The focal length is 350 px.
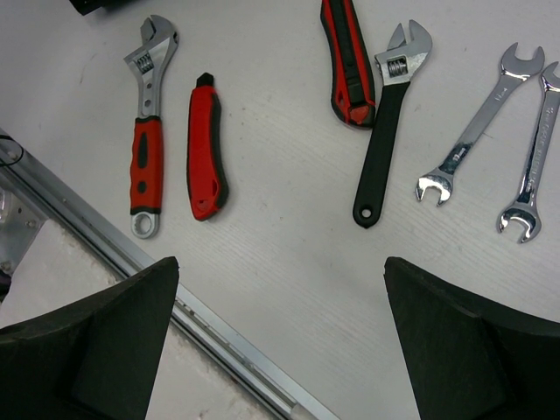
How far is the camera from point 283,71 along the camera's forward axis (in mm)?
348

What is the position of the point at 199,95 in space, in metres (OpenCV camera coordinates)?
(-0.087, -0.121, 0.355)

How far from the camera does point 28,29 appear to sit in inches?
18.28

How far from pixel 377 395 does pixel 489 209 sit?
0.181 metres

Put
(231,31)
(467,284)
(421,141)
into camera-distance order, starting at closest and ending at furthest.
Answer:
(467,284) < (421,141) < (231,31)

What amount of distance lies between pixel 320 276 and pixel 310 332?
51mm

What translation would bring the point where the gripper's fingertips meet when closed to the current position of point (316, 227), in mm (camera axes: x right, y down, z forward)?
(32, -9, 171)

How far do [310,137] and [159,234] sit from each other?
187 millimetres

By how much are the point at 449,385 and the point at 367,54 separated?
29.4 centimetres

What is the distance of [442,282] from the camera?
11.0 cm

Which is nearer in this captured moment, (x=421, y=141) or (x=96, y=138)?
(x=421, y=141)

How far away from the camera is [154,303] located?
4.79 inches

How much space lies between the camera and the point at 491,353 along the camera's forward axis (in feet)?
0.238

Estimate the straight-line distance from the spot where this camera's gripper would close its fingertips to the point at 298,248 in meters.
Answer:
0.174

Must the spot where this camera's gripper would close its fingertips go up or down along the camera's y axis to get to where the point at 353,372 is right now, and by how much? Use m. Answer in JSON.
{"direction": "down", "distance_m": 0.115}

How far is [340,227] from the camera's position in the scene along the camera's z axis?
31.3 cm

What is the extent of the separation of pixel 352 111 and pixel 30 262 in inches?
15.91

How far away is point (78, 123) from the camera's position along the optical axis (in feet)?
1.374

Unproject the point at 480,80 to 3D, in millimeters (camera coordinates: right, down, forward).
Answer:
(170, -114, 294)

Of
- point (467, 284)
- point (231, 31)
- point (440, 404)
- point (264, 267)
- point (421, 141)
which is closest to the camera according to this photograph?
point (440, 404)

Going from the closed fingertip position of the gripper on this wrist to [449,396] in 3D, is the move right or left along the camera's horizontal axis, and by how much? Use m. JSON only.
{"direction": "right", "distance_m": 0.046}

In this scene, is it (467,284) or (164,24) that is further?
(164,24)

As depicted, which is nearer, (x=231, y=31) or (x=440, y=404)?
(x=440, y=404)

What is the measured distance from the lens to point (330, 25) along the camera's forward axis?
32.3 cm

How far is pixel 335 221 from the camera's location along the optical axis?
0.315 m

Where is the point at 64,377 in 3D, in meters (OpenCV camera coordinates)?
(-0.047, 0.035, 0.072)

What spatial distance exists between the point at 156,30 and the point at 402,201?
1.081 ft
